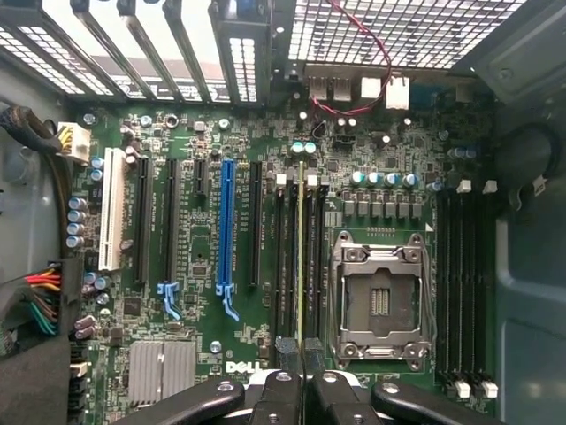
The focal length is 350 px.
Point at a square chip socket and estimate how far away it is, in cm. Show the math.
Location: (380, 301)
Edges: (379, 358), (383, 245)
Apparent size = √((383 − 379)² + (358 − 245)²) = 113 px
Actual size ≈ 8.4 cm
Distance from the camera = focal length × actual size / apparent size = 350 × 8.4 / 113 = 26.0 cm
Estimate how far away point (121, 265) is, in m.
0.254
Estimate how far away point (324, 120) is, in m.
0.249
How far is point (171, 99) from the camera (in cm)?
25.6
